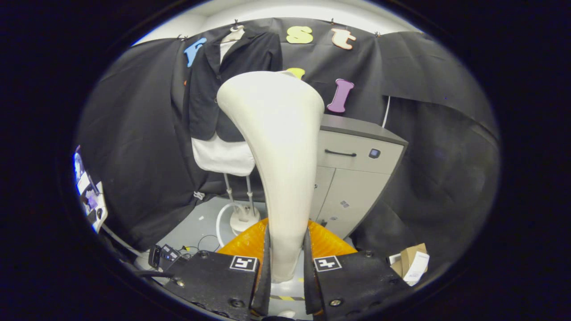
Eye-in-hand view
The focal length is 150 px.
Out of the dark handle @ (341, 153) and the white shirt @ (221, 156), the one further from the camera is the white shirt.
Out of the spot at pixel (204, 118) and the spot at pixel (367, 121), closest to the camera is the spot at pixel (204, 118).
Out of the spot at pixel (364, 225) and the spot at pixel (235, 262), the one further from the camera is the spot at pixel (364, 225).
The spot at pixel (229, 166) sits 64 centimeters from the camera.
